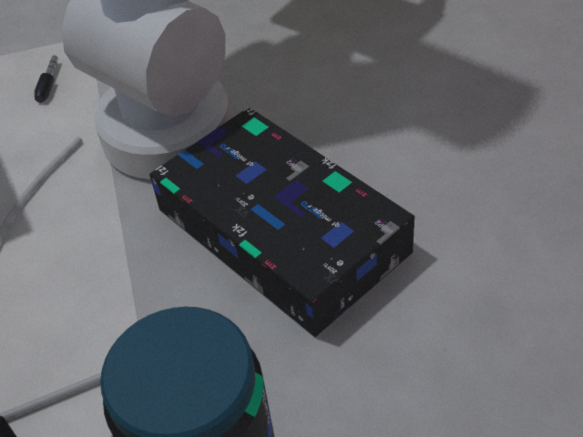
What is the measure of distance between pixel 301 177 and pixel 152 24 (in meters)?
0.147

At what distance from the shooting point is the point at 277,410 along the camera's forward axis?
1.699 ft

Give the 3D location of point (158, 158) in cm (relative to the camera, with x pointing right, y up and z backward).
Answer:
(-10.1, 4.5, -63.7)

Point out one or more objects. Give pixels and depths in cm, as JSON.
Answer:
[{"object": "box", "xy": [284, 218], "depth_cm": 56.8}]

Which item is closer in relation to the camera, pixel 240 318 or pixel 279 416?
pixel 279 416

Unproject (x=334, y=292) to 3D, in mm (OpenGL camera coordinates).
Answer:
(28, -47, -536)

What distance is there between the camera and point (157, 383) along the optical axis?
1.273 ft

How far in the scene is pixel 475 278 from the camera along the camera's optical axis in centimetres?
57.3

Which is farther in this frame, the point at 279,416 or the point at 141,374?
the point at 279,416

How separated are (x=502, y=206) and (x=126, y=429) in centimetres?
34.6

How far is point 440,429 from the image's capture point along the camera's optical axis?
501 mm

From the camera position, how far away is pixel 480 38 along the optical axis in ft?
2.450

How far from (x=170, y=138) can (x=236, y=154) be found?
0.193 ft

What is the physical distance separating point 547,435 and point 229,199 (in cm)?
25.6

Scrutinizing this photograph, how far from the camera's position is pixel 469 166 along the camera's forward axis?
0.644m

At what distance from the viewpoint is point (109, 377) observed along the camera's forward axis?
39.2 centimetres

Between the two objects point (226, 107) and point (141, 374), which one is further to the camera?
point (226, 107)

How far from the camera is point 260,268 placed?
55.2cm
